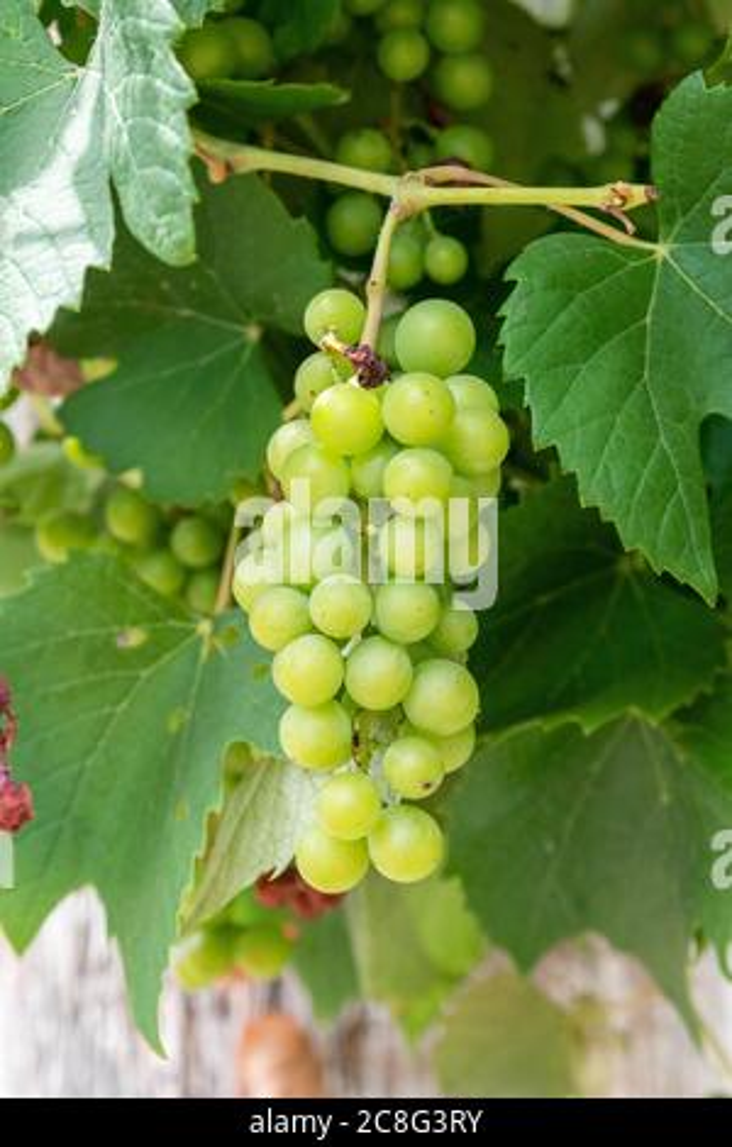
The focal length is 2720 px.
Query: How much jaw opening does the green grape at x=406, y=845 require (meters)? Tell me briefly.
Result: It's about 0.016 m across.
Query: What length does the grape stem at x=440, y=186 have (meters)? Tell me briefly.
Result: Approximately 0.105 m.
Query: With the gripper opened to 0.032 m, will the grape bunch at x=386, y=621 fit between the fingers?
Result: No
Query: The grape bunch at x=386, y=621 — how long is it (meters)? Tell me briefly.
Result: 0.126 m, roughly.
